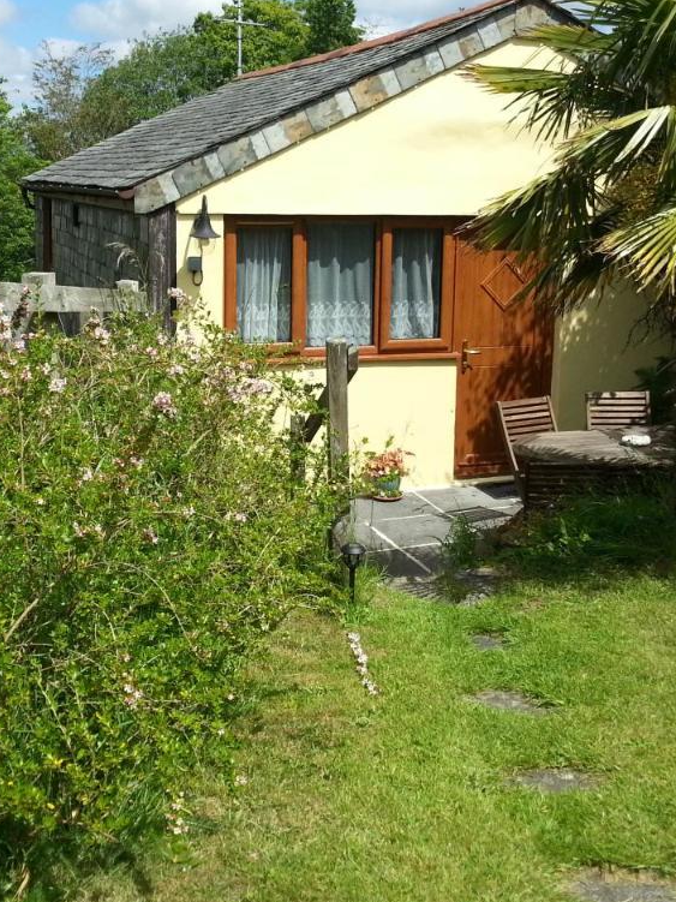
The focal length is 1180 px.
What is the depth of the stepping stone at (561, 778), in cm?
502.7
